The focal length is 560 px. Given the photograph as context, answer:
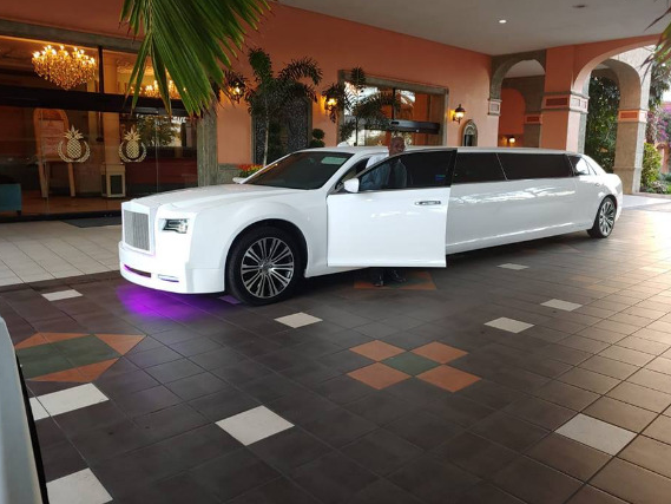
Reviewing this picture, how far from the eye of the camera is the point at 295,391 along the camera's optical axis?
3596 mm

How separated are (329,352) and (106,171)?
9.17 metres

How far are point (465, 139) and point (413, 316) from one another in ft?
45.2

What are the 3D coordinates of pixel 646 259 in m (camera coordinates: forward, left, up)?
(8.09, -4.49, -0.10)

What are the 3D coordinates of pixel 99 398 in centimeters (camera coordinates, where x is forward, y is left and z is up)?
(348, 146, -91)

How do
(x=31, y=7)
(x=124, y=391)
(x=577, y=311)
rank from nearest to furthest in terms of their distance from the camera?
(x=124, y=391)
(x=577, y=311)
(x=31, y=7)

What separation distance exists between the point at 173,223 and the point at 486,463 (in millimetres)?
3477

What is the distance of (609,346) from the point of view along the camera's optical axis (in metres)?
4.46

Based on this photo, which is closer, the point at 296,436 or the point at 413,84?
the point at 296,436

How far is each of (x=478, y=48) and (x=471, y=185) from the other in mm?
11886

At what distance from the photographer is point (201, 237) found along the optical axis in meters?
5.04

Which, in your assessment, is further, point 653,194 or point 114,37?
point 653,194

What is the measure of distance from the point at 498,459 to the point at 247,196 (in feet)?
11.6

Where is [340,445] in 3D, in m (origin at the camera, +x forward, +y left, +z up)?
(2.95, -0.02, -1.02)

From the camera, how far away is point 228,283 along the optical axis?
528 centimetres

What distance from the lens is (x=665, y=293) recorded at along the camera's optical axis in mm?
6141

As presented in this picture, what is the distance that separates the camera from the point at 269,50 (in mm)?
12664

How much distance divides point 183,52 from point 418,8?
41.8ft

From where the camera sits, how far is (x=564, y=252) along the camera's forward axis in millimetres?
8559

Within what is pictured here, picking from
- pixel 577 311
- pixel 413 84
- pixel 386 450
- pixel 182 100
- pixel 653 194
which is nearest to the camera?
pixel 182 100

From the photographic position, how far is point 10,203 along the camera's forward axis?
34.6ft

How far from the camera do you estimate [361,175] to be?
589cm

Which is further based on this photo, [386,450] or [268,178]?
[268,178]
